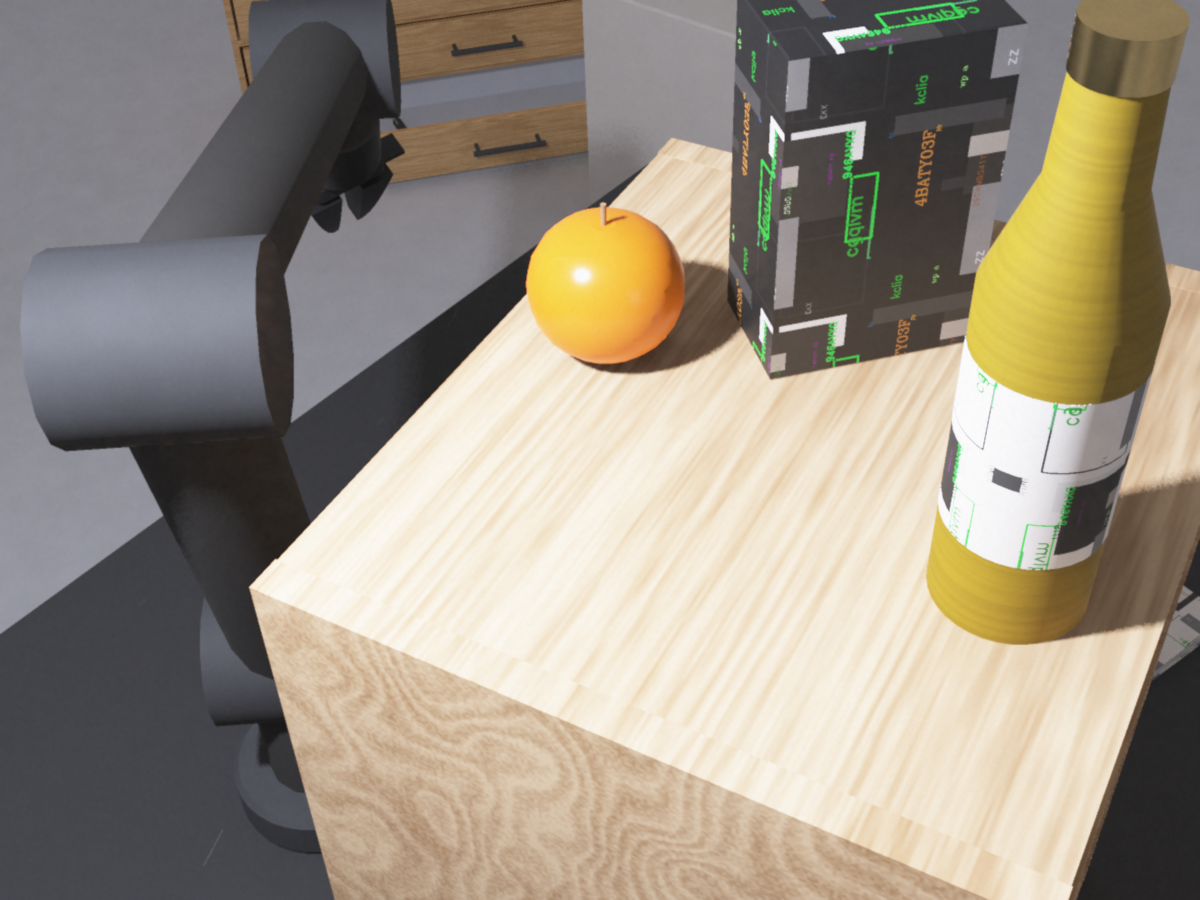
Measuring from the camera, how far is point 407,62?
282.0 cm

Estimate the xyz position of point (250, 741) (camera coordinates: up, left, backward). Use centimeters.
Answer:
(-20.6, 24.7, -108.1)

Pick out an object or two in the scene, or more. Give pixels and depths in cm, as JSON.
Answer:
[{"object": "box", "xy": [865, 172], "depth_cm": 60.7}]

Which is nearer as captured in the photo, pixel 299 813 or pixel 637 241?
pixel 637 241

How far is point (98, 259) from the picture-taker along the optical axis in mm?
685

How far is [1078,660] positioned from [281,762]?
63.4 centimetres

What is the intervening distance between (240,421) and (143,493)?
160.8 centimetres

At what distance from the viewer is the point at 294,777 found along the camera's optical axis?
1036 millimetres

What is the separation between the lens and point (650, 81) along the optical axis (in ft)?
8.065

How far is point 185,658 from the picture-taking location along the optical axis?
1185 millimetres

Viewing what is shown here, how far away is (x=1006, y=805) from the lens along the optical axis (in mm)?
504

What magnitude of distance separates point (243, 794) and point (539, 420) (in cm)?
51.8

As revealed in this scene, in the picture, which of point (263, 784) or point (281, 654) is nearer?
point (281, 654)

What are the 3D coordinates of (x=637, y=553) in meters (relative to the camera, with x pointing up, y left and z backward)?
(-0.040, -0.015, -0.594)

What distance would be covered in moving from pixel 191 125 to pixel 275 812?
2.214 m

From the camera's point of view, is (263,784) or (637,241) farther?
(263,784)

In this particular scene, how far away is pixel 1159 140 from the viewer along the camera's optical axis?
438mm

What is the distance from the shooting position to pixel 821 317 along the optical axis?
2.136ft
